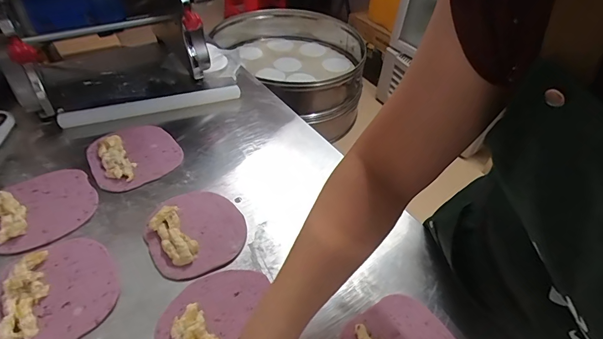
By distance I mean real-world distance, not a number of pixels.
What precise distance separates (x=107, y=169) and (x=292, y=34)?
1006mm

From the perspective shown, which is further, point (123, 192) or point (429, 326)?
point (123, 192)

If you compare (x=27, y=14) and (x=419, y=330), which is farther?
(x=27, y=14)

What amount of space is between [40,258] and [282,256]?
29.8 centimetres

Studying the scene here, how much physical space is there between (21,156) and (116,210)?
0.222 metres

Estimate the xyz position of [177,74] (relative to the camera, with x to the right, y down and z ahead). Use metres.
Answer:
(-0.268, -0.205, 0.790)

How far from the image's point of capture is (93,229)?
0.496 meters

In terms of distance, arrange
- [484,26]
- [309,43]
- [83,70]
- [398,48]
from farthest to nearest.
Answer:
[398,48] > [309,43] > [83,70] > [484,26]

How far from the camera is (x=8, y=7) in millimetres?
599

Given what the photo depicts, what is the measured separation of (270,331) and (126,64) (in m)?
0.784

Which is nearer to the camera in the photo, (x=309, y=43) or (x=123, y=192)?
(x=123, y=192)

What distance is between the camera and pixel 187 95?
2.299ft

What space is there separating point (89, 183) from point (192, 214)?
0.166 m

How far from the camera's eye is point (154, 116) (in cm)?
69.4

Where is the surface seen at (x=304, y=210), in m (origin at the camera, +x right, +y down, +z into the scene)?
(0.004, 0.063, 0.558)

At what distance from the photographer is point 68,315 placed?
0.411m

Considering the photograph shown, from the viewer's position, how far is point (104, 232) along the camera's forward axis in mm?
496

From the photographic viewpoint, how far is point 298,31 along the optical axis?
139.7 cm

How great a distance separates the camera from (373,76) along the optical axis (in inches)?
85.97

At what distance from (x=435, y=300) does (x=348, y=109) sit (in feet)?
2.517

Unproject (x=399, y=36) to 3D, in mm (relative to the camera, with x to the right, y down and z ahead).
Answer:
(498, -673, 1847)

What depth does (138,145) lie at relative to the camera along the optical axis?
0.610 metres

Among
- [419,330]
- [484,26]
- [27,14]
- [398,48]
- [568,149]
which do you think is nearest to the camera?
[568,149]
